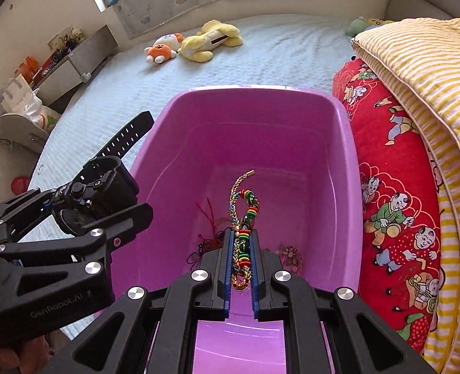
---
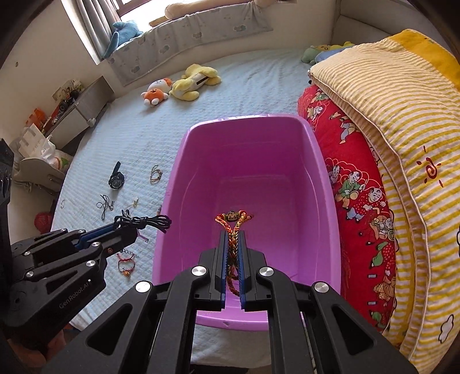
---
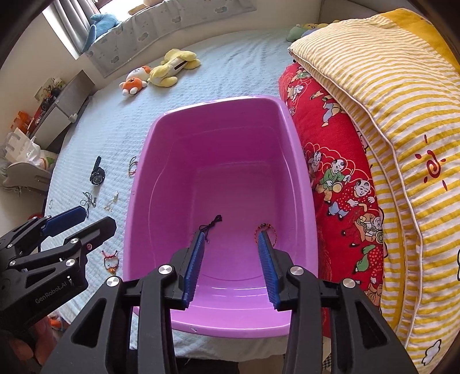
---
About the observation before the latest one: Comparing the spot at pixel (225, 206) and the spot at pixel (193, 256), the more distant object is the spot at pixel (225, 206).
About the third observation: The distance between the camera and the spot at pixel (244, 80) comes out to 22.1 inches.
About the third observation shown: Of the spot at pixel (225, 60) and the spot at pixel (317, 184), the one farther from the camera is the spot at pixel (225, 60).
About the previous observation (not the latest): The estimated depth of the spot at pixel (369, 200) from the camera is 7.6 inches.
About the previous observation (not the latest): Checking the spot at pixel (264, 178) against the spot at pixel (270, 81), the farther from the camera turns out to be the spot at pixel (270, 81).
